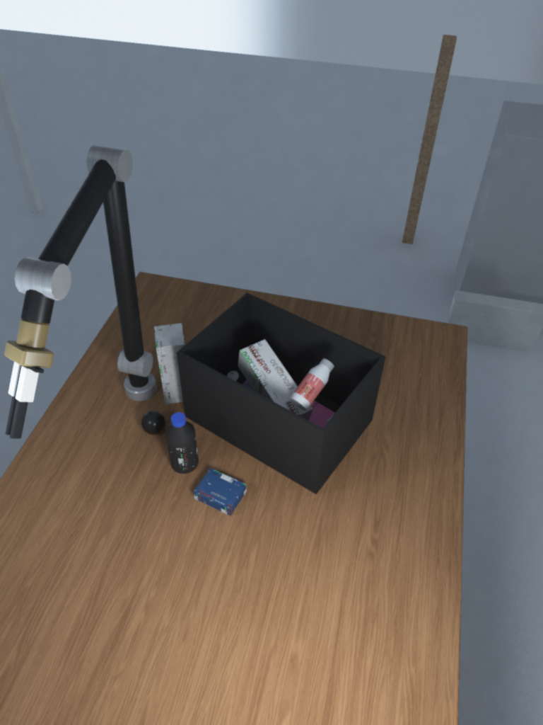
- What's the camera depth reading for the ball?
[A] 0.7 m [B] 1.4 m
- B
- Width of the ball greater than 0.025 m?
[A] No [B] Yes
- B
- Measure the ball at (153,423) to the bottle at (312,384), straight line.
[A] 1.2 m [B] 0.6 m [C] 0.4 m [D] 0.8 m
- C
